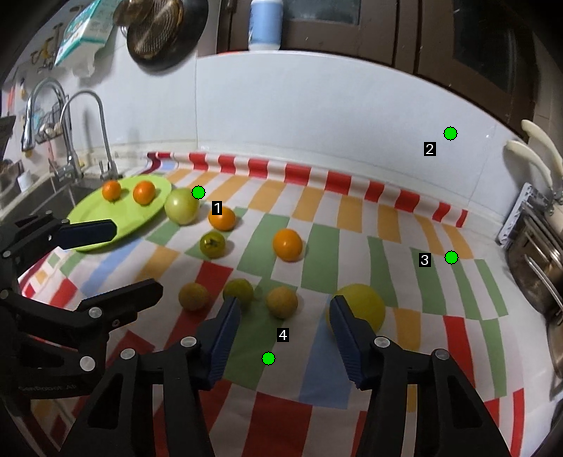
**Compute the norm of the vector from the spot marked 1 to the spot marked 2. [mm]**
Approximately 462 mm.

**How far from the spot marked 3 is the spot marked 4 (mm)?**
Somewhere around 304 mm.

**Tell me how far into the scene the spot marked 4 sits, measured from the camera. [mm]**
Around 155 mm.

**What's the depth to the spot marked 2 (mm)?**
263 mm from the camera.

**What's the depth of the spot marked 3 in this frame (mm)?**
Somewhere near 266 mm.

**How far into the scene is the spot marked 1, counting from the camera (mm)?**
The depth is 345 mm.

